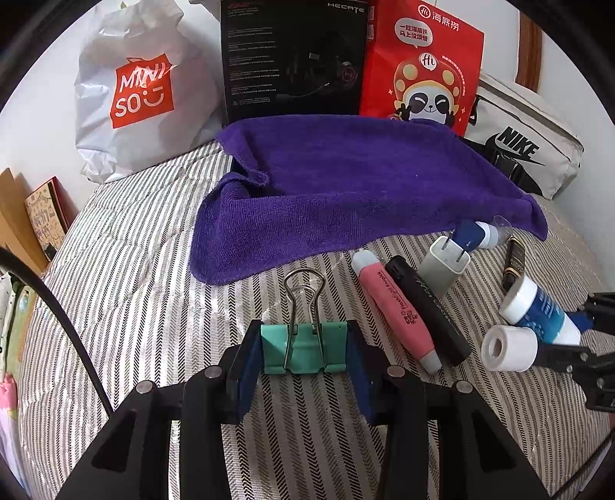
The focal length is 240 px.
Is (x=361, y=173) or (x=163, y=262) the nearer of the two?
(x=163, y=262)

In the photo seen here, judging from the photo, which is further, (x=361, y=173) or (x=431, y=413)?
(x=361, y=173)

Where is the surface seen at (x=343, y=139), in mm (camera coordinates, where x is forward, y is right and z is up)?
(285, 53, 174)

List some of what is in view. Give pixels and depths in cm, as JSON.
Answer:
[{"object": "blue jar", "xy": [467, 235], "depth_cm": 13.5}, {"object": "green clip", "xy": [304, 348], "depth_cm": 10.9}]

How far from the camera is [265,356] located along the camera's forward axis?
110mm

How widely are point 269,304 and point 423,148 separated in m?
0.33

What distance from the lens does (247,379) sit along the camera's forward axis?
0.266ft

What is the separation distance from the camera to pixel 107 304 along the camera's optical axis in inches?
5.15

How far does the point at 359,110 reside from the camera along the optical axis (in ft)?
1.02

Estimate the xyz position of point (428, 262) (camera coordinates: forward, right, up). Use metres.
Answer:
(0.139, 0.081, 0.003)

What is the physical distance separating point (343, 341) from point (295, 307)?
0.04 m

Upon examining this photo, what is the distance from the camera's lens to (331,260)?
0.16 metres

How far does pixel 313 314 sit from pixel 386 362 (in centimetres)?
5.8

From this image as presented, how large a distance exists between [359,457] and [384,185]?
0.733 ft

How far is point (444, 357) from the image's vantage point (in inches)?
4.48

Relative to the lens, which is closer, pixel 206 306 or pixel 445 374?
pixel 445 374

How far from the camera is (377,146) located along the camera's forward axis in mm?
282

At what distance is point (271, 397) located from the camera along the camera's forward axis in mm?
104
